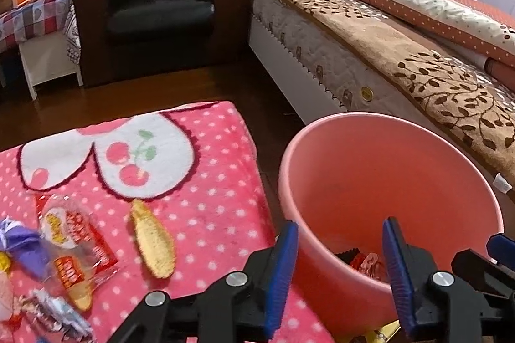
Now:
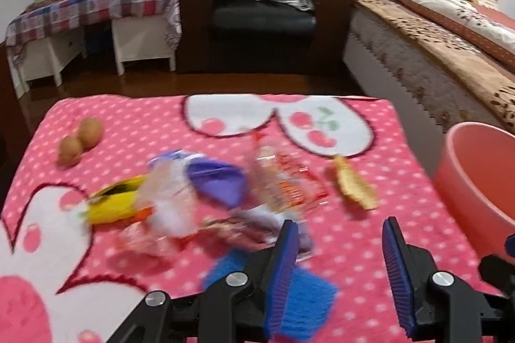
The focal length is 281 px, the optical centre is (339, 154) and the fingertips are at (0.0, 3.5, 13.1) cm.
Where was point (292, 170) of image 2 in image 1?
[85, 231]
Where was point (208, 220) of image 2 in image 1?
[21, 300]
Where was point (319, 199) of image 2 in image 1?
[104, 270]
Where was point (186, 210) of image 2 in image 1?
out of view
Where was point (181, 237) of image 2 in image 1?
[7, 319]
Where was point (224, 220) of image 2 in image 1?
[30, 300]
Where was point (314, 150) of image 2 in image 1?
[124, 193]
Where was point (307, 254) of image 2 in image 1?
[90, 342]
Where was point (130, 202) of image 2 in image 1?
out of view
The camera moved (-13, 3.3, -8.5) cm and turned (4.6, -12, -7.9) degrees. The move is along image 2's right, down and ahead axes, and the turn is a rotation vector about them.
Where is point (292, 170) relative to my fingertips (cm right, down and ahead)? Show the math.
In image 1: (85, 231)
Lens distortion: too large to triangulate
Estimated depth ≈ 25.6 cm
Right of the camera = (x - centre x) * depth / focal length = (292 - 339) * 25.6 / 281 = -4.3 cm
Down from the camera = (y - centre y) * depth / focal length = (170 - 154) * 25.6 / 281 = 1.5 cm
From the fingertips = (right, down, depth) - fingertips = (-4.3, 1.5, 25.6) - (0.0, 3.5, 13.1) = (-4.3, -2.0, 12.5) cm
Would closing now pinch that exact spot? no
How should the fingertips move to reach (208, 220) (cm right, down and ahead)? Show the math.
In image 1: (21, 300)
Lens distortion: too large to triangulate
Estimated depth ≈ 20.1 cm
Right of the camera ≈ -10.4 cm
Down from the camera ≈ 5.2 cm
From the fingertips = (right, down, depth) - fingertips = (-10.4, 5.2, 20.1) - (0.0, 3.5, 13.1) = (-10.4, 1.7, 7.0) cm
Would closing now pinch that exact spot? no
